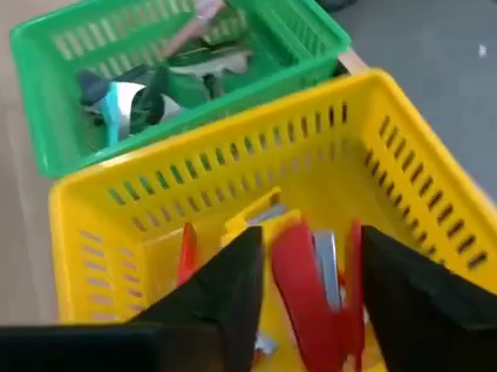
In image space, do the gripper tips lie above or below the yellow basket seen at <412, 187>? Below
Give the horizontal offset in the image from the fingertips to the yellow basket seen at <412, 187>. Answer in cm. Right by 5.0 cm
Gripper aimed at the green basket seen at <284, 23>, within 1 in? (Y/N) N
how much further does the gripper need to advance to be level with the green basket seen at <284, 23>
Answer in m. 0.154 m
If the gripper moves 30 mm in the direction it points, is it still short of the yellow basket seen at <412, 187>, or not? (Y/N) Y
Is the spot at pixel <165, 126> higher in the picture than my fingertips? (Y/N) Y
